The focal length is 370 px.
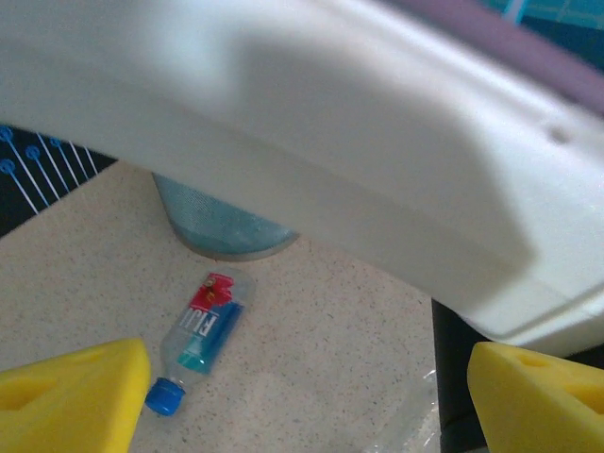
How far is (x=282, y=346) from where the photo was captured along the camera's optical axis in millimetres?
419

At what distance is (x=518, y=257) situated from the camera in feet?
0.278

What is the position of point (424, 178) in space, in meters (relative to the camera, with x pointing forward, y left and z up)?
(0.079, -0.026, 0.010)

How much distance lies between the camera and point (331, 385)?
39.2 centimetres

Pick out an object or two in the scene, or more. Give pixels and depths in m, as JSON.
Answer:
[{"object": "blue-capped bottle", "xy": [204, 335], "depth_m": 0.367}]

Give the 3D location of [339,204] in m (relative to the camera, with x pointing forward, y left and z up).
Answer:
(0.089, -0.009, 0.005)

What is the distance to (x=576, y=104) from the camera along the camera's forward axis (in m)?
0.076

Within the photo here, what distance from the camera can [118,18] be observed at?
0.067 meters

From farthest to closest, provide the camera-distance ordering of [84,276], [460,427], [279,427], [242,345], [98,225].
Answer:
[98,225] → [84,276] → [242,345] → [279,427] → [460,427]

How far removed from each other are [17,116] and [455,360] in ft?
0.517

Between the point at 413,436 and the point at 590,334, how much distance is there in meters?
0.324

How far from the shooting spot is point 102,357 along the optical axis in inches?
3.11

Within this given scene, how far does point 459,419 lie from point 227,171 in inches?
4.51

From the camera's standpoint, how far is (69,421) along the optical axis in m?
0.065

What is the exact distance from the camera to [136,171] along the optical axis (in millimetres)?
623

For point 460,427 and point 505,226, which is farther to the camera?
point 460,427

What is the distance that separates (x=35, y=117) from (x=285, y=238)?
424mm

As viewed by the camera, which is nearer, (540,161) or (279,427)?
(540,161)
